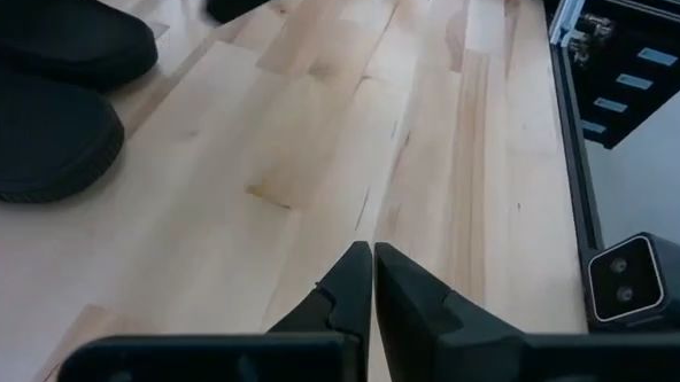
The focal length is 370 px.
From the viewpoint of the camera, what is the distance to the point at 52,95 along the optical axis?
0.241 metres

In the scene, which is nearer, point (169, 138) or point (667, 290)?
point (667, 290)

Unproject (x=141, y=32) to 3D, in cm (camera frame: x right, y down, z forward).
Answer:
(-15.6, -12.5, 29.0)

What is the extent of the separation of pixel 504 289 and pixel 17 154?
0.313 meters

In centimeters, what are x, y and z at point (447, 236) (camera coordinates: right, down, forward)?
(7.8, 3.3, 26.9)

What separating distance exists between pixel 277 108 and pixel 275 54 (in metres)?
0.078

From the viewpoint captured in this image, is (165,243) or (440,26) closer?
(165,243)

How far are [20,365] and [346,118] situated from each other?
26.3cm

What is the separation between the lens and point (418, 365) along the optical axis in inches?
2.52

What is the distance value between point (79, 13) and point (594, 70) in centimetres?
63.8

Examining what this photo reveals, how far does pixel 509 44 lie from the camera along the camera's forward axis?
44.9 cm

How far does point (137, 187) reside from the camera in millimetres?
247

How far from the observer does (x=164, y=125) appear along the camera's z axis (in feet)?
0.926

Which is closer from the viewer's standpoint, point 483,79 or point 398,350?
point 398,350

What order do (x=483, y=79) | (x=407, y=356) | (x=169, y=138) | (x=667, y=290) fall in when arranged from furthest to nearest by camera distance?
(x=483, y=79)
(x=169, y=138)
(x=667, y=290)
(x=407, y=356)

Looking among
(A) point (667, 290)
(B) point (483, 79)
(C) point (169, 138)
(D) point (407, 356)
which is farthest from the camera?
(B) point (483, 79)

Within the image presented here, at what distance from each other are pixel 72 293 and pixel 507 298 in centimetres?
26.2

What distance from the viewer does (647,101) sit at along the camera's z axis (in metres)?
0.556

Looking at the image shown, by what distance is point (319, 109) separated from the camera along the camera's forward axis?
326 millimetres

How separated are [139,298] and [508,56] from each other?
17.22 inches

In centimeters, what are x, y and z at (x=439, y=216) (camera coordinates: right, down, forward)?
(7.4, 1.9, 27.9)

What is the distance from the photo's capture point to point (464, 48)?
1.403 feet

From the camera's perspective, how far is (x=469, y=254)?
26.4 centimetres
